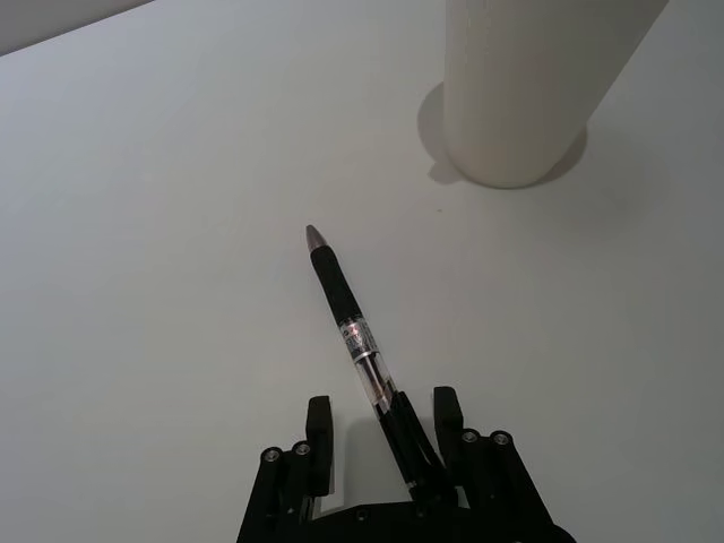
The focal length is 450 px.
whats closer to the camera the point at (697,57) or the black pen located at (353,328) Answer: The black pen located at (353,328).
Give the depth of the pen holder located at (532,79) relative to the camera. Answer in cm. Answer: 16.2 centimetres.
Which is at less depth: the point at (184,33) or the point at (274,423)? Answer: The point at (274,423).
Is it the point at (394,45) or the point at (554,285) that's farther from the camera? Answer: The point at (394,45).
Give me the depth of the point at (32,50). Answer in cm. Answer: 30.5 centimetres.
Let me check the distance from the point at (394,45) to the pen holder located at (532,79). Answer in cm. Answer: 14.8 centimetres.
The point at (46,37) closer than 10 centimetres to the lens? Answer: No.
